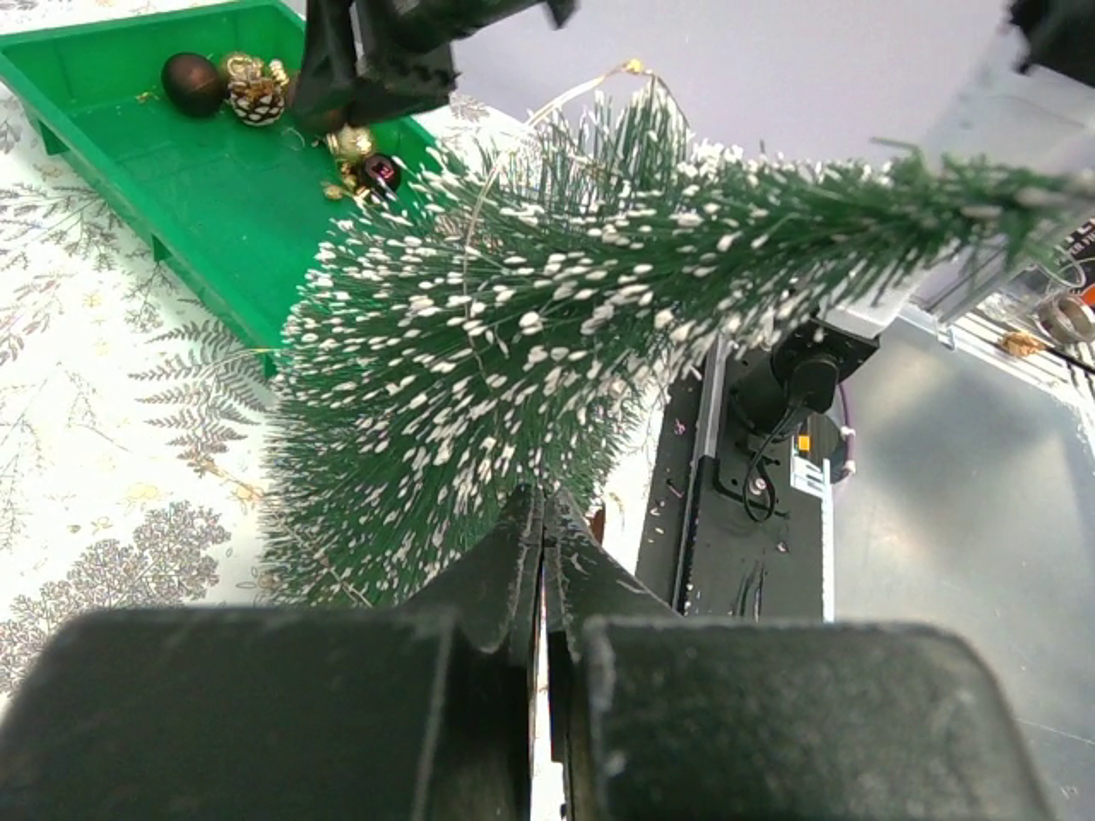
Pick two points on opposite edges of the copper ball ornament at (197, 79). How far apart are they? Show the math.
Real size: about 4.6 cm
Edge pixels: (174, 103), (212, 65)
Size in pixels = sqrt((212 - 174)^2 + (103 - 65)^2) = 54 px
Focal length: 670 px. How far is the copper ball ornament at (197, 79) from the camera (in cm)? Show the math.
Distance = focal length * real size / size in pixels = 670 * 4.6 / 54 = 57.1 cm
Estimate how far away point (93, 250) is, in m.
0.474
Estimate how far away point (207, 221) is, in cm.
51.9
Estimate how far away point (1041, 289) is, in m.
0.889
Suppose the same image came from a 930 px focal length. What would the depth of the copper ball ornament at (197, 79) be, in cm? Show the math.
Distance = focal length * real size / size in pixels = 930 * 4.6 / 54 = 79.2 cm
